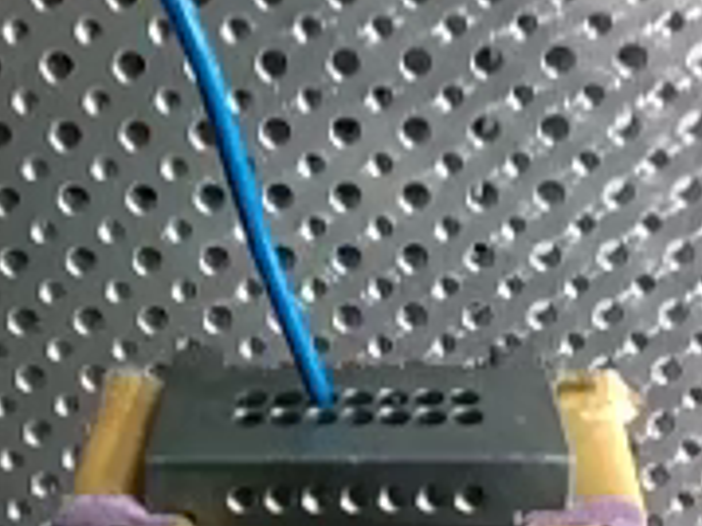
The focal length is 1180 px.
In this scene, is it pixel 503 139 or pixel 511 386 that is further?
pixel 503 139

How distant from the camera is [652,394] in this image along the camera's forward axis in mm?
377

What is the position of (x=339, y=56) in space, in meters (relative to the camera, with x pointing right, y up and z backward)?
(-0.003, 0.058, -0.332)

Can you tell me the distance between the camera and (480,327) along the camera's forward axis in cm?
36.6

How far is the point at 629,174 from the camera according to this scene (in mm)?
344

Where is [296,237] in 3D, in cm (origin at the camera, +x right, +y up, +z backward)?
(-1.6, 0.8, -35.2)

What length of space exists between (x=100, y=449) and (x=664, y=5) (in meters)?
0.246

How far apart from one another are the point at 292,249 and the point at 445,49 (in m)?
0.076

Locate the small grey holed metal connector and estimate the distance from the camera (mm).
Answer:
(354, 465), 114 mm

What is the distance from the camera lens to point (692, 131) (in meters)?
0.342

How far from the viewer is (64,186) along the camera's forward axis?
34.4cm

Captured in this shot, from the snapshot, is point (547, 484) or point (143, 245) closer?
point (547, 484)

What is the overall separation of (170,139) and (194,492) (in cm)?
23.2

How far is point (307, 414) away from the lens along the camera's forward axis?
0.398ft

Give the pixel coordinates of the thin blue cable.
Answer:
[198,72]

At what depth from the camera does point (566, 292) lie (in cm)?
36.2

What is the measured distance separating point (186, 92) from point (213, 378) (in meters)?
0.215

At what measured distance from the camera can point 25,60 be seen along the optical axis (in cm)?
32.7
